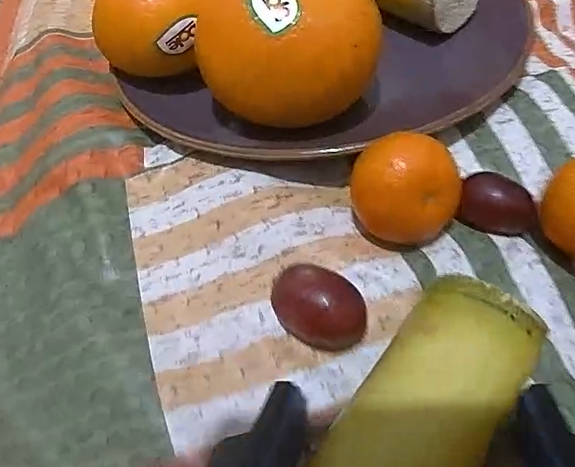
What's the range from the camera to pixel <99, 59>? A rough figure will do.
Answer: 8 inches
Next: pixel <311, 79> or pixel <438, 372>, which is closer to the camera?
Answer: pixel <438, 372>
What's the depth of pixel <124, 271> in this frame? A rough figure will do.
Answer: 6 inches
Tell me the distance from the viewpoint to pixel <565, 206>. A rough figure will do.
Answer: 5 inches
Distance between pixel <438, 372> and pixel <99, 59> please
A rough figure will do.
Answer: 8 inches
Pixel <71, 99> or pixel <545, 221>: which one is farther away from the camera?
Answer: pixel <71, 99>
